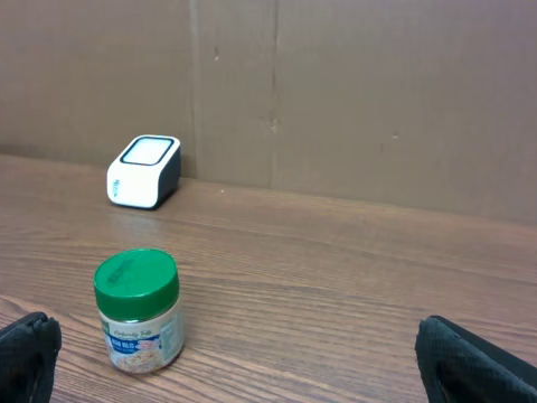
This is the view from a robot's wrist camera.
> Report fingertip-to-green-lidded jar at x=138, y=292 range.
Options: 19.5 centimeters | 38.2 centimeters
19.5 centimeters
